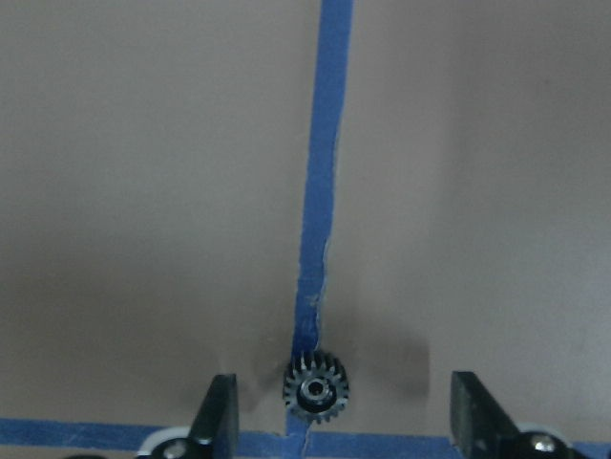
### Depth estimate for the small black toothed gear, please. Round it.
0.15 metres.

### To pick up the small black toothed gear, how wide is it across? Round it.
0.02 metres.

